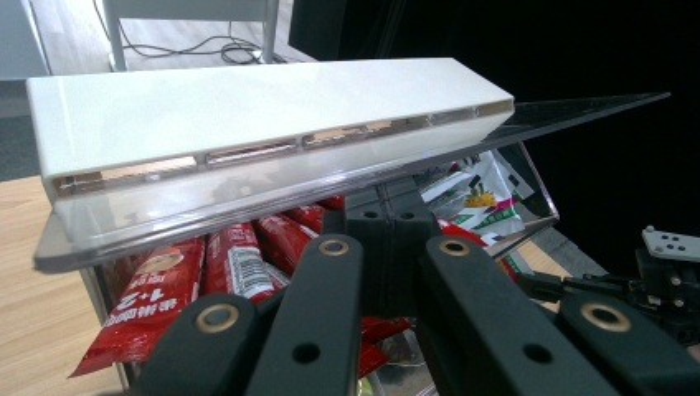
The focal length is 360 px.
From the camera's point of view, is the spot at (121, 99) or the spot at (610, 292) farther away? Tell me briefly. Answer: Looks like the spot at (610, 292).
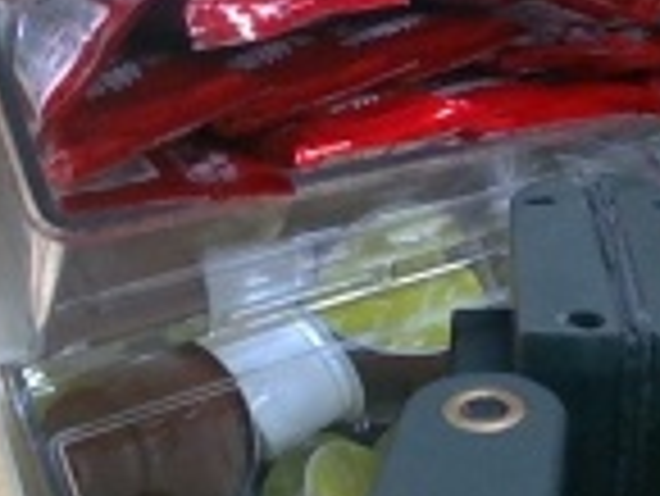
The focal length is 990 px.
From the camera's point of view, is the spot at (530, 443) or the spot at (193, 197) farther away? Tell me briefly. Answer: Looks like the spot at (193, 197).
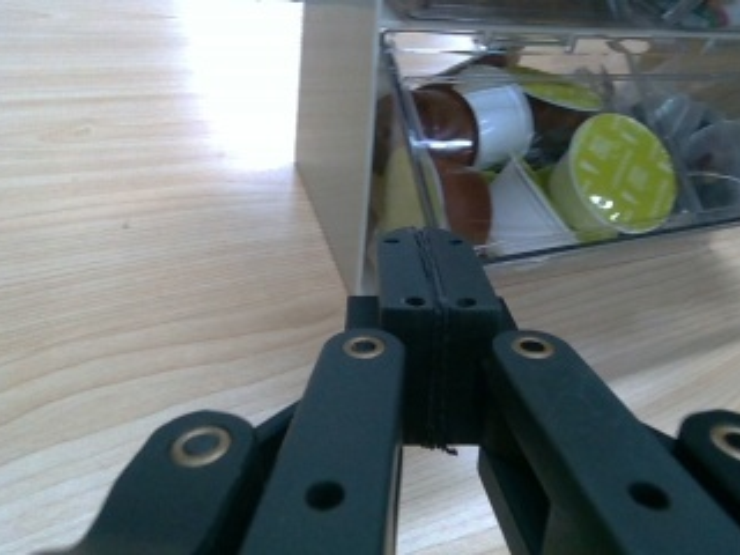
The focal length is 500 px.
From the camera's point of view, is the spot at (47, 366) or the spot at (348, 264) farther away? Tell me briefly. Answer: Looks like the spot at (348, 264).
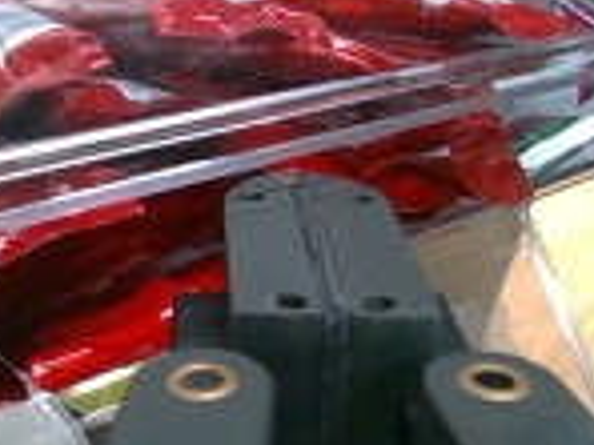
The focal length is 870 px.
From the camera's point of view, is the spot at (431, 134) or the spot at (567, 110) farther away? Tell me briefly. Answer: Looks like the spot at (567, 110).
